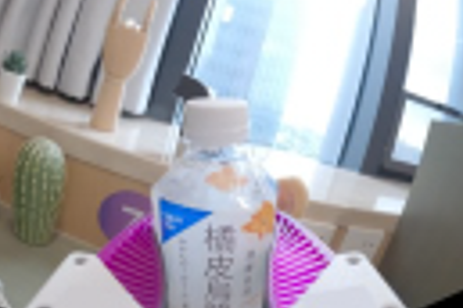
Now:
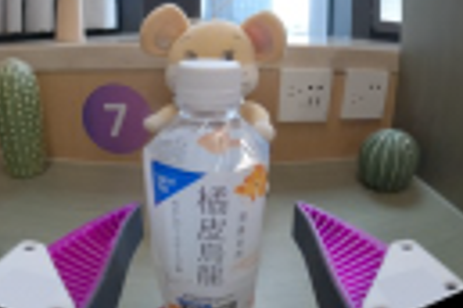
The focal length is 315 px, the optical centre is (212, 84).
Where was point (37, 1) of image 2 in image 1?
[77, 65]
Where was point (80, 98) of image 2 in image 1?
[102, 193]
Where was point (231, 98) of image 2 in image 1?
moved
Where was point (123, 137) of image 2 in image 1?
hidden
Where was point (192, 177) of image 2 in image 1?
moved
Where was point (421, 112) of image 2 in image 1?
[402, 272]
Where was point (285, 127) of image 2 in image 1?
hidden
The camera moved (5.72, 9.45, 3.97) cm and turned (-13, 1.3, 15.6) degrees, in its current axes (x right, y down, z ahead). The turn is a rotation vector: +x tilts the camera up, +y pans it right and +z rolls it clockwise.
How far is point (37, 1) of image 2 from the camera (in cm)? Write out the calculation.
Same point in image 1: (77, 65)
Lens distortion: too large to triangulate
Estimated depth ≈ 70.1 cm
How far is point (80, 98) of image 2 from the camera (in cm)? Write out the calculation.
Same point in image 1: (102, 193)
Lens distortion: too large to triangulate
Estimated depth ≈ 47.9 cm
